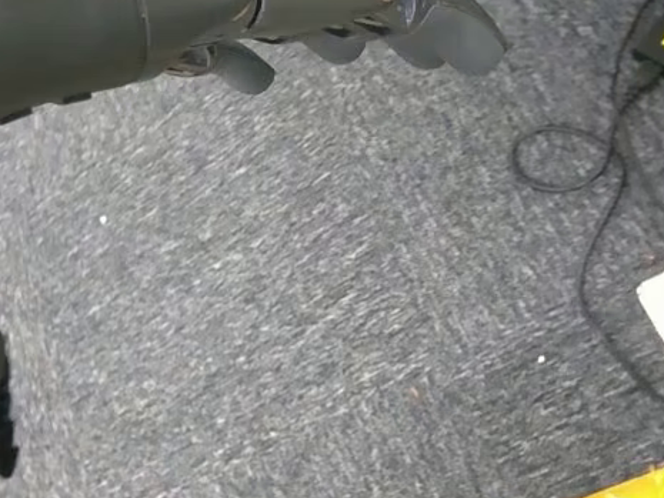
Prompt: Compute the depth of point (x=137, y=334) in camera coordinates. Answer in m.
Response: 0.759 m

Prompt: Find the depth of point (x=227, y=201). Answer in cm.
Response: 75.6 cm

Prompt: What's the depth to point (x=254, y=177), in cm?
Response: 74.6 cm

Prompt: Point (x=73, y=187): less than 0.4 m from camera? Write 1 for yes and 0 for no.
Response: 0

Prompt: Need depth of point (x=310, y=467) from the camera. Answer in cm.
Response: 63.1 cm

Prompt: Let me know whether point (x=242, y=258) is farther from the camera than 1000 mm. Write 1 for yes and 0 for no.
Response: 0

